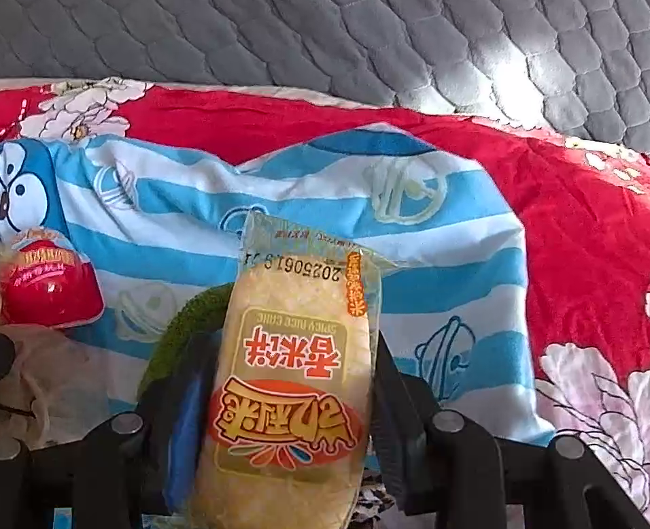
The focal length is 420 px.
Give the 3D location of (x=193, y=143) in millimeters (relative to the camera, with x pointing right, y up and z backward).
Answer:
(-93, 85, -277)

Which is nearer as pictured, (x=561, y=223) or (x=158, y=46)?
(x=561, y=223)

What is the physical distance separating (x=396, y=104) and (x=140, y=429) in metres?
0.389

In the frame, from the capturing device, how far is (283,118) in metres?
0.295

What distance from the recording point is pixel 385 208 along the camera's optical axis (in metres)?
0.183

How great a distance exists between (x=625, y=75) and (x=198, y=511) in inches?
20.65

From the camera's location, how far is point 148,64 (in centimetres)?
36.8

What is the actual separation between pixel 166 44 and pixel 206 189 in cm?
26.1

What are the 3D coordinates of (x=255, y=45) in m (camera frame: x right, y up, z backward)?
(-0.064, 0.209, -0.359)

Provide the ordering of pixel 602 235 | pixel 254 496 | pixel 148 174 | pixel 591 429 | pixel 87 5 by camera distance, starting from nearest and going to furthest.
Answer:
pixel 254 496 < pixel 591 429 < pixel 148 174 < pixel 602 235 < pixel 87 5

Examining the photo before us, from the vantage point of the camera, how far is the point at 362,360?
99mm

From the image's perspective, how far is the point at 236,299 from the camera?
0.338 ft

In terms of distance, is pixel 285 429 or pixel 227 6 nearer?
pixel 285 429

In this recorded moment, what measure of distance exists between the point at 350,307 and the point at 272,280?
2.1 centimetres

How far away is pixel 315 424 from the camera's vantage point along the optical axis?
90 mm

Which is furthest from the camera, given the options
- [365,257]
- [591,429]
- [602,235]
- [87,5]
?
[87,5]

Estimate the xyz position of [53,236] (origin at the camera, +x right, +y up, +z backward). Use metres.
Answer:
(-0.125, 0.011, -0.164)

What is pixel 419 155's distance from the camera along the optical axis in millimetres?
180

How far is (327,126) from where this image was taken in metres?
0.290

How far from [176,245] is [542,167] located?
0.255 metres

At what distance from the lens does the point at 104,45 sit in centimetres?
35.1

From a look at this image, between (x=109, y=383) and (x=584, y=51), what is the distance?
0.491 metres
